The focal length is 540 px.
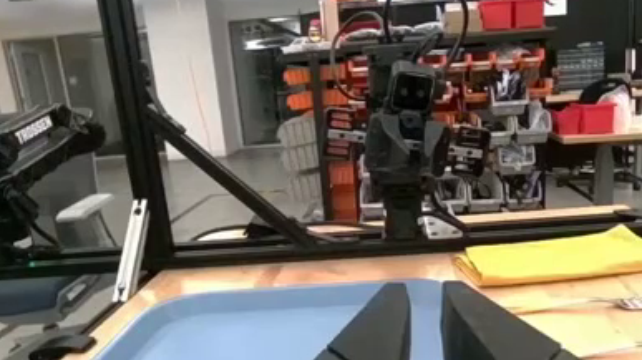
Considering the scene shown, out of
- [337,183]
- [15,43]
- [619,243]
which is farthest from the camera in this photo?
[15,43]

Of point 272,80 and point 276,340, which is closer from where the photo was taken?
point 276,340

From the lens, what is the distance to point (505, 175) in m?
2.22

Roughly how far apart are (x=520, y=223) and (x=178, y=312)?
0.50 m

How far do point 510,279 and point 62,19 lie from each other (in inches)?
200.40

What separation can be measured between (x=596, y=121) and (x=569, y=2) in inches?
70.53

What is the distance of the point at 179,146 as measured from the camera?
2.489 feet

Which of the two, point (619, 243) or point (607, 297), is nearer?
point (607, 297)

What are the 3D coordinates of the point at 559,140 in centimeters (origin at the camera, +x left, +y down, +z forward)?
(-99.3, -16.6, 215.9)

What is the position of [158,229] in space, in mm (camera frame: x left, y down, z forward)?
(229, 72, 786)

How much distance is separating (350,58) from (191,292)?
2049 mm

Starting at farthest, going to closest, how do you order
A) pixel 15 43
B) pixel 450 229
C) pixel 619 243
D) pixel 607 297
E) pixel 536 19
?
pixel 15 43 → pixel 536 19 → pixel 450 229 → pixel 619 243 → pixel 607 297

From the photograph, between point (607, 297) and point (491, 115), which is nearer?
point (607, 297)

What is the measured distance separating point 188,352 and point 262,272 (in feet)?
0.70

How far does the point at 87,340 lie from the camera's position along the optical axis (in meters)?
0.58

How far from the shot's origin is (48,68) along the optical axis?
4937mm

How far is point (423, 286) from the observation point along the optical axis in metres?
0.61

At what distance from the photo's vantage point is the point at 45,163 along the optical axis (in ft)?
2.76

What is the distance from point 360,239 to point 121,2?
1.496ft

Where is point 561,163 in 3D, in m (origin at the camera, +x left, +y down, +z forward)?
(-1.115, -0.077, 2.401)

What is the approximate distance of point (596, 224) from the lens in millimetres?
759

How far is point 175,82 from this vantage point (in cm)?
514.8

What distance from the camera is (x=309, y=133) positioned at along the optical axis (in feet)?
9.00
